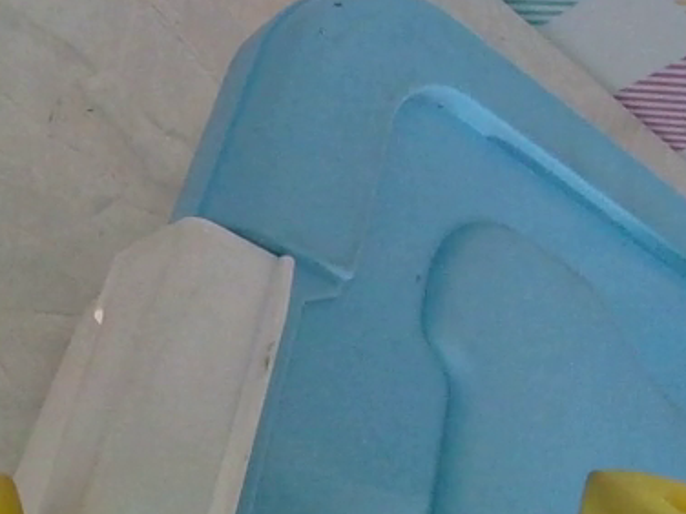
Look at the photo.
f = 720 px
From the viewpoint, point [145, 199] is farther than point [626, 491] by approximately 0.21 metres.
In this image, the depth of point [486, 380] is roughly 0.15 metres.
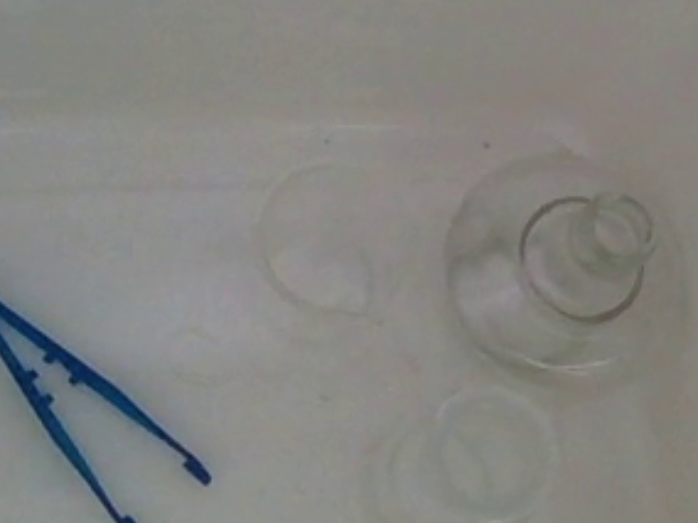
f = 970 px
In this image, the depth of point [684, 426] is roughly 0.31 metres.
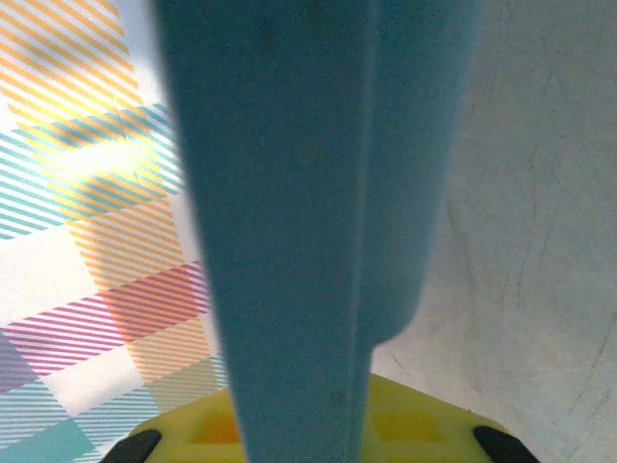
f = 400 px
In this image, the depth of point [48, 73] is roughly 0.28 metres.
